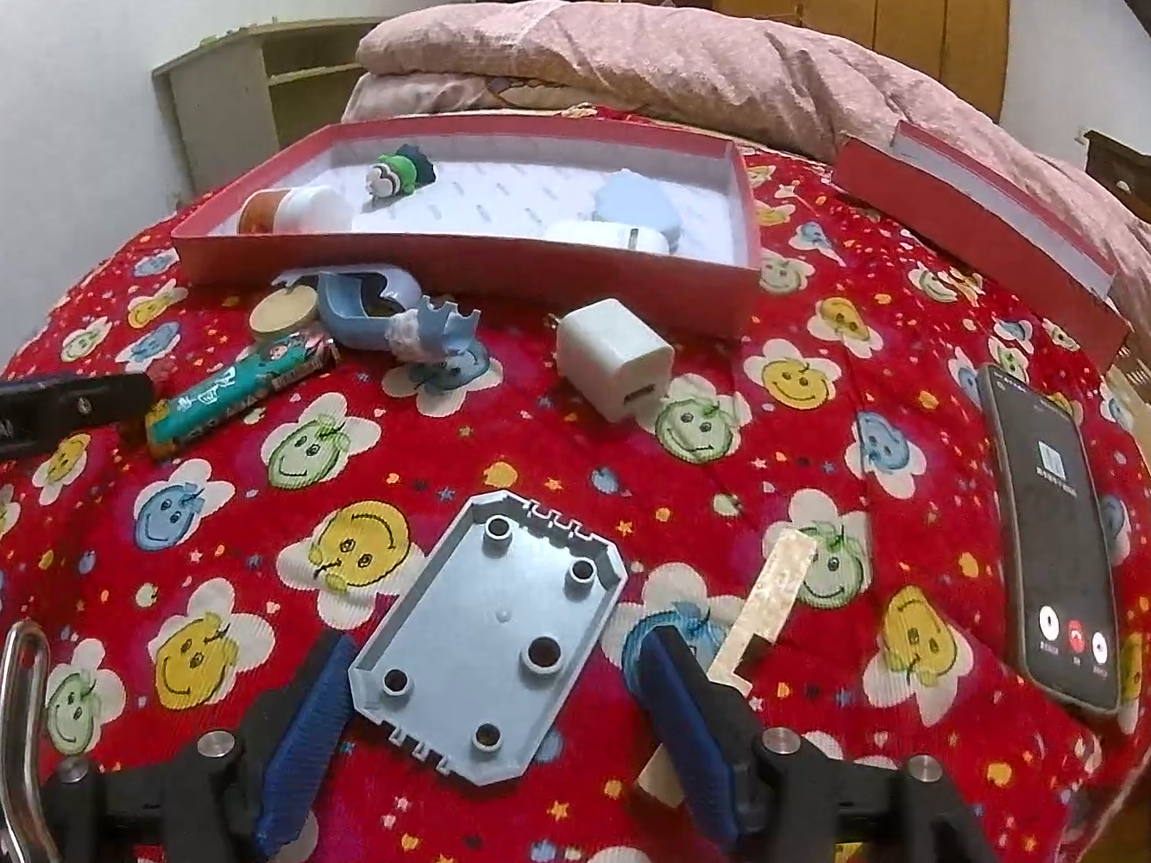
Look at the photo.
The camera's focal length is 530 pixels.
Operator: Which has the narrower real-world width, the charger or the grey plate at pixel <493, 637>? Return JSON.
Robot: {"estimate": "charger"}
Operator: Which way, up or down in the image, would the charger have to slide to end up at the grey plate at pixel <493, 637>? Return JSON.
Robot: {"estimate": "down"}
